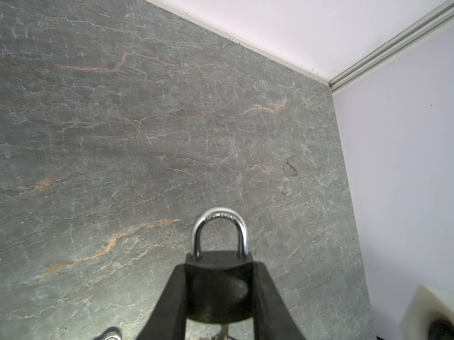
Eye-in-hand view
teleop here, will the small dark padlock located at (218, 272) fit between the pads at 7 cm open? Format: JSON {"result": true}
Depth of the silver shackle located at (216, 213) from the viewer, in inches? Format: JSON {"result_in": 3.4}
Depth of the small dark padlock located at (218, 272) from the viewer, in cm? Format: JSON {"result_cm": 8.3}
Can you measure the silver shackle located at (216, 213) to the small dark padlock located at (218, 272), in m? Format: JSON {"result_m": 0.023}
